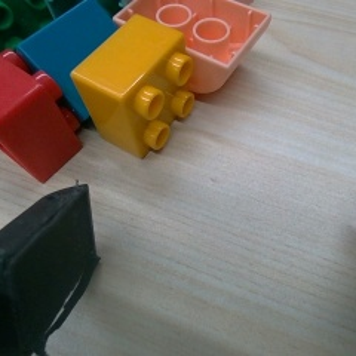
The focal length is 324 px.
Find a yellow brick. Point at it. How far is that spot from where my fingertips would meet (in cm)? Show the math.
Where the fingertips would meet: pixel (232, 196), depth ≈ 11.2 cm
Yellow brick: pixel (135, 85), depth ≈ 8.9 cm
Ahead = object depth − fingertip depth = 8.9 − 11.2 = -2.3 cm
Right of the fingertips ≈ -2.9 cm
Down from the fingertips ≈ -3.2 cm
Total distance = √(ahead² + right² + down²) = √((-2.3)² + (-2.9)² + (-3.2)²) = 4.9 cm
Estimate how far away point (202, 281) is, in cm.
9.5
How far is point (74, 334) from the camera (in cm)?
8.9
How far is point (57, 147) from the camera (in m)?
0.107
